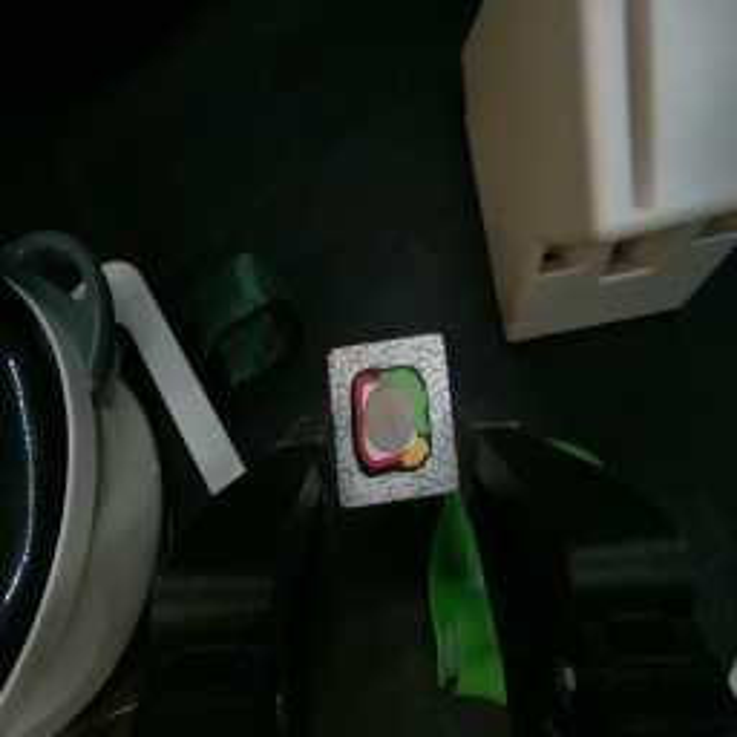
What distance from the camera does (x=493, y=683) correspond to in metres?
0.156

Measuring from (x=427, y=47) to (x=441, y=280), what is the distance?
0.109m

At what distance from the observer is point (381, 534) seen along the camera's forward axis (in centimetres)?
18.1

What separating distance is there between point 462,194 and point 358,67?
87 millimetres

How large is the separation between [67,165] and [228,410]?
0.163 metres

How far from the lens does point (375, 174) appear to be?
0.227 m

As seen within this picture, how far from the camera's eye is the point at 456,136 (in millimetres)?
226

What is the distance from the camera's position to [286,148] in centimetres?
24.1

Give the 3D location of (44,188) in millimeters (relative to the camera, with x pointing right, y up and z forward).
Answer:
(-187, 79, 259)

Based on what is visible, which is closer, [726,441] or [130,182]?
[726,441]

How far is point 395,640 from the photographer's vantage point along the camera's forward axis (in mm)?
169

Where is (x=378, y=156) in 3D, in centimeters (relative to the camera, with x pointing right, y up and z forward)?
(0.5, 8.1, 23.0)

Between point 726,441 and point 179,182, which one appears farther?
point 179,182

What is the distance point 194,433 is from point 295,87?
157mm

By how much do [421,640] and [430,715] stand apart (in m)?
0.019

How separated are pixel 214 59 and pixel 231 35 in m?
0.016

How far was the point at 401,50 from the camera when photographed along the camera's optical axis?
24.7 cm

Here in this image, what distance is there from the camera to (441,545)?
168mm

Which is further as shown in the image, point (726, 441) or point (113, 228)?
point (113, 228)

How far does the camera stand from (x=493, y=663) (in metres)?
0.157

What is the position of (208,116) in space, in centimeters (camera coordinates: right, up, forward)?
(-9.1, 10.8, 25.6)
